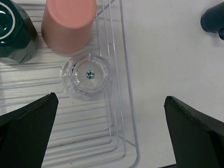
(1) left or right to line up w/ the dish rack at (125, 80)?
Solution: Right.
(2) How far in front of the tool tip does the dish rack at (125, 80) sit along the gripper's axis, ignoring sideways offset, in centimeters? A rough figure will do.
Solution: Approximately 17 centimetres.
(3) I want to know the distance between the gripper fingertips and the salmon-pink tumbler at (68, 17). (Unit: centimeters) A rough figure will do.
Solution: Approximately 13 centimetres.
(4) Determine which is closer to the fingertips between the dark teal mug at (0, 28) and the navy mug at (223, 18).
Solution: The dark teal mug.
